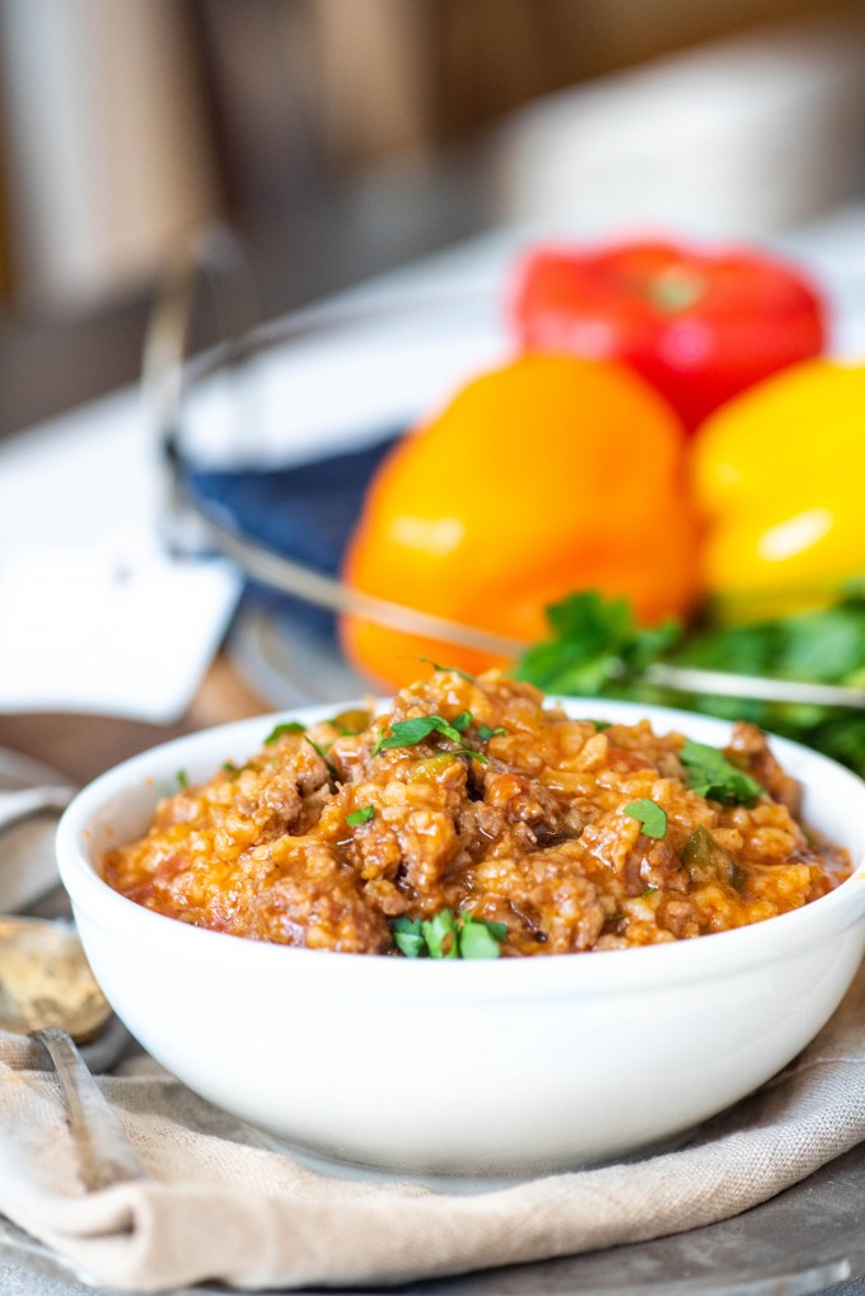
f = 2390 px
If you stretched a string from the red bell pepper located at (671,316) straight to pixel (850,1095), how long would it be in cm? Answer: 36.4 centimetres
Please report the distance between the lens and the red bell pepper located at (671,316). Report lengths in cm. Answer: 69.8 centimetres
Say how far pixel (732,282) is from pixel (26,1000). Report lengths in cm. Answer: 39.4 centimetres
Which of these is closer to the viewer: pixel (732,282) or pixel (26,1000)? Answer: pixel (26,1000)
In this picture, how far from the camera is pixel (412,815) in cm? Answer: 36.4 centimetres
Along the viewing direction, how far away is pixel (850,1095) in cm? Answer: 37.5 centimetres
